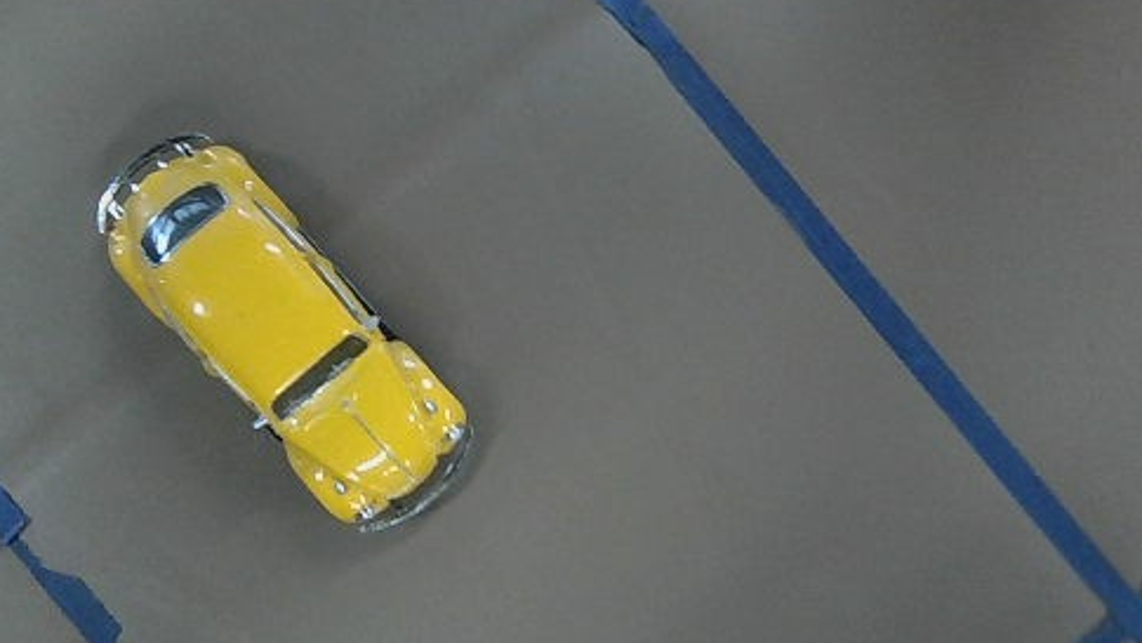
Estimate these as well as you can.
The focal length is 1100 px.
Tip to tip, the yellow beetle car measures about 13.4 cm.
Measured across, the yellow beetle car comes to 4.3 cm.
